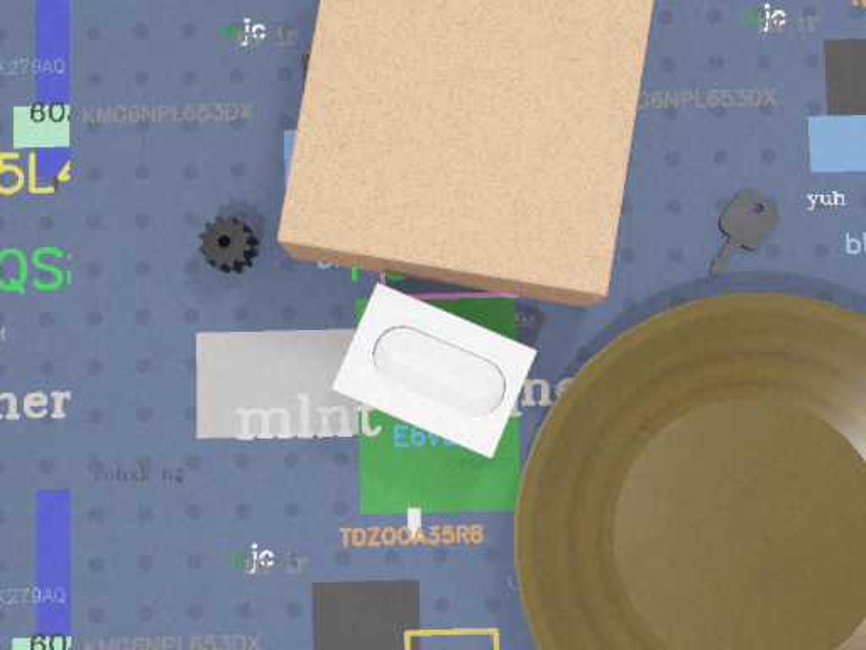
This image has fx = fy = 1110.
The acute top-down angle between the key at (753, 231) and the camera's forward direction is 40 deg.
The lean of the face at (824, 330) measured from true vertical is 65 deg.
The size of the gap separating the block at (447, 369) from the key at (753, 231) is 3 inches.
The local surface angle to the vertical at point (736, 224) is 90 deg.
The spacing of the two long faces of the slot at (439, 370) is 1 inch.
